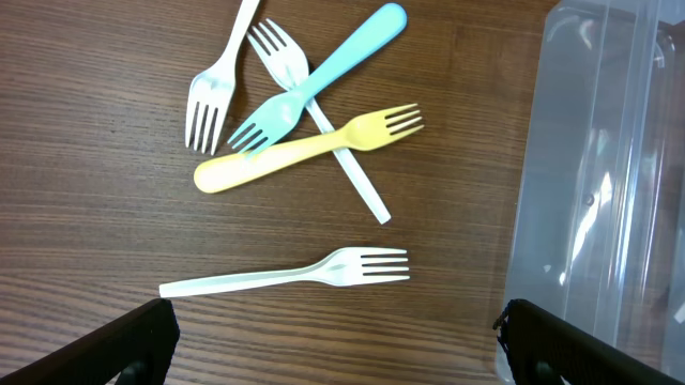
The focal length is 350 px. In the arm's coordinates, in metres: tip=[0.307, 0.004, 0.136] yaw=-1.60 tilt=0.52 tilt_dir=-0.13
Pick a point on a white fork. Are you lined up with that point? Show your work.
White fork: pixel (340, 271)
Spot straight below the gripper: (328, 255)
Error right in the image ≈ 0.008 m
Error up in the image ≈ -0.011 m
Image right, in the arm's axes = (cos(yaw), sin(yaw)) = (cos(-1.60), sin(-1.60)) = (-0.029, -1.000)
Image up, in the arm's axes = (-sin(yaw), cos(yaw)) = (1.000, -0.029)
Move = error right × image right + error up × image up = 0.008 × (-0.029, -1.000) + (-0.011) × (1.000, -0.029) = (-0.011, -0.008) m
New position = tip + move = (0.307, 0.004) + (-0.011, -0.008) = (0.296, -0.004) m
Distance to move = √((-0.011)² + (-0.008)²) = 0.014 m
Lined up (within 0.02 m)? 0.014 < 0.02, so yes
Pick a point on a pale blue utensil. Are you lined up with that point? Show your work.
Pale blue utensil: pixel (272, 121)
Spot straight below the gripper: (328, 255)
Error right in the image ≈ -0.040 m
Error up in the image ≈ 0.089 m
Image right, in the arm's axes = (cos(yaw), sin(yaw)) = (cos(-1.60), sin(-1.60)) = (-0.029, -1.000)
Image up, in the arm's axes = (-sin(yaw), cos(yaw)) = (1.000, -0.029)
Move = error right × image right + error up × image up = -0.040 × (-0.029, -1.000) + 0.089 × (1.000, -0.029) = (0.090, 0.037) m
New position = tip + move = (0.307, 0.004) + (0.090, 0.037) = (0.397, 0.041) m
Distance to move = √(0.090² + 0.037²) = 0.097 m
Lined up (within 0.02 m)? 0.097 ≥ 0.02, so no
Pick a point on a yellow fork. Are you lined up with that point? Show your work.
Yellow fork: pixel (227, 171)
Spot straight below the gripper: (328, 255)
Error right in the image ≈ -0.070 m
Error up in the image ≈ 0.056 m
Image right, in the arm's axes = (cos(yaw), sin(yaw)) = (cos(-1.60), sin(-1.60)) = (-0.029, -1.000)
Image up, in the arm's axes = (-sin(yaw), cos(yaw)) = (1.000, -0.029)
Move = error right × image right + error up × image up = -0.070 × (-0.029, -1.000) + 0.056 × (1.000, -0.029) = (0.058, 0.068) m
New position = tip + move = (0.307, 0.004) + (0.058, 0.068) = (0.365, 0.072) m
Distance to move = √(0.058² + 0.068²) = 0.089 m
Lined up (within 0.02 m)? 0.089 ≥ 0.02, so no
